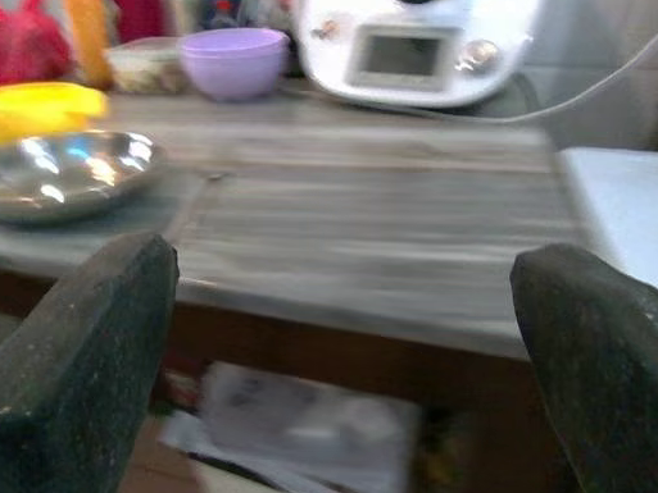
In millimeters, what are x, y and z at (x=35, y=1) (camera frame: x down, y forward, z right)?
(-384, 767, -460)

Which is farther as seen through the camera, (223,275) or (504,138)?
(504,138)

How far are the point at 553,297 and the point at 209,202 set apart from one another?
35.5 centimetres

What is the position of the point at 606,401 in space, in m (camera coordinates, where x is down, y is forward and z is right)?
(0.021, 0.075, 0.038)

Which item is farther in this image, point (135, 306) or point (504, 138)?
point (504, 138)

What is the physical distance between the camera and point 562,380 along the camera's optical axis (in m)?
0.086

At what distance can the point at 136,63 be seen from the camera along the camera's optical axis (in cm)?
71.7

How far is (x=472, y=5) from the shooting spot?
2.094 ft

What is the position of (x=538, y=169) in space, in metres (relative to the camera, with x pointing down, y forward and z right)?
(-0.073, 0.498, 0.196)

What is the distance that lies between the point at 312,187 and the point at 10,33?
0.604 metres

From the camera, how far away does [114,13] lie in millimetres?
828

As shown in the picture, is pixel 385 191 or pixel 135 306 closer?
pixel 135 306

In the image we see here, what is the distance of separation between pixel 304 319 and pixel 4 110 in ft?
1.183

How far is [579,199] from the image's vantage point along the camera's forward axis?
447 millimetres

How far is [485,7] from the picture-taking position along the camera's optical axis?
0.633 m

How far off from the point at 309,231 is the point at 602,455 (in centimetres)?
31.4

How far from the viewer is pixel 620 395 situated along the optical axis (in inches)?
2.83

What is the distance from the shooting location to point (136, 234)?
0.094 meters

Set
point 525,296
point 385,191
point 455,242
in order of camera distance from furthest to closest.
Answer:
point 385,191 → point 455,242 → point 525,296

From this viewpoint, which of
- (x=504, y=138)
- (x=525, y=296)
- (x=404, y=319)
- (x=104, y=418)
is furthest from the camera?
(x=504, y=138)

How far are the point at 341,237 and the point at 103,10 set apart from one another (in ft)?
1.899

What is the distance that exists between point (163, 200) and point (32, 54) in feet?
1.673

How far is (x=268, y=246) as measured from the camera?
364 mm
